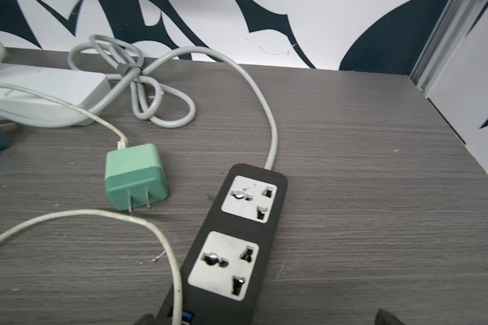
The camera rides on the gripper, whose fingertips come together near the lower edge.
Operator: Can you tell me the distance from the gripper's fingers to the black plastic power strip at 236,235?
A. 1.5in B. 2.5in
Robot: B
